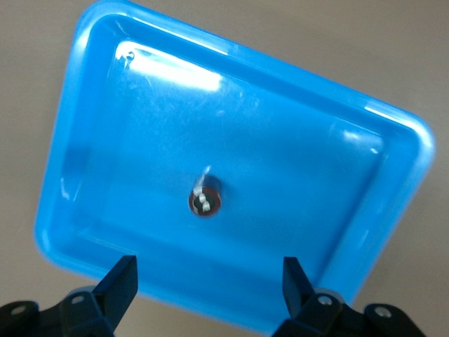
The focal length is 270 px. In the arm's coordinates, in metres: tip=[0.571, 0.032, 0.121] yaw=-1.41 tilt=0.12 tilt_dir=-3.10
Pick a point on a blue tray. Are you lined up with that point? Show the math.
Blue tray: pixel (320, 165)
Spot straight below the gripper: (218, 205)
Offset right in the image ≈ 0.105 m
Offset up in the image ≈ 0.043 m
Image right, in the arm's axes = (cos(yaw), sin(yaw)) = (cos(-1.41), sin(-1.41)) = (0.160, -0.987)
Image up, in the arm's axes = (-sin(yaw), cos(yaw)) = (0.987, 0.160)
Move = offset right × image right + offset up × image up = 0.105 × (0.160, -0.987) + 0.043 × (0.987, 0.160) = (0.059, -0.097) m
Goal = tip + move = (0.571, 0.032) + (0.059, -0.097) = (0.630, -0.065) m
Length of the move = √(0.059² + (-0.097)²) = 0.114 m
Lined up (within 0.02 m)? 0.114 ≥ 0.02, so no
